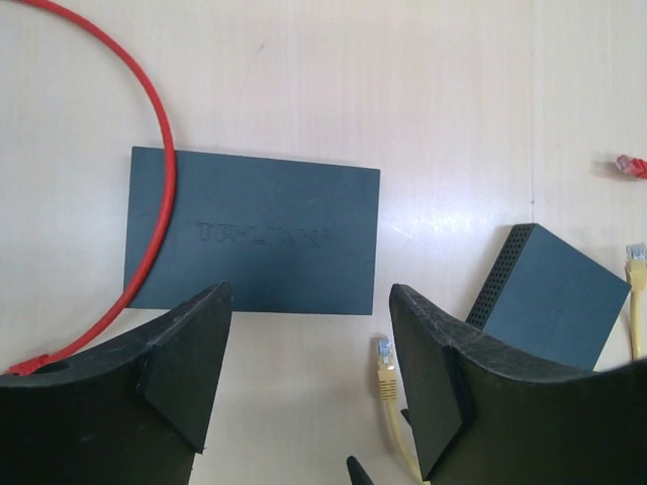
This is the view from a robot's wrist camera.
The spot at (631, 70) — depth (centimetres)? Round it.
33
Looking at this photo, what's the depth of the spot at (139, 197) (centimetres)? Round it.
24
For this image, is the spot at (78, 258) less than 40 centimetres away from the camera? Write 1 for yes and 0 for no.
1
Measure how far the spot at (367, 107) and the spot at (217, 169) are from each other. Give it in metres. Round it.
0.12
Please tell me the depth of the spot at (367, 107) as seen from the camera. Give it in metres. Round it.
0.29
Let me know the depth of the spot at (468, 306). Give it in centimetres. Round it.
30
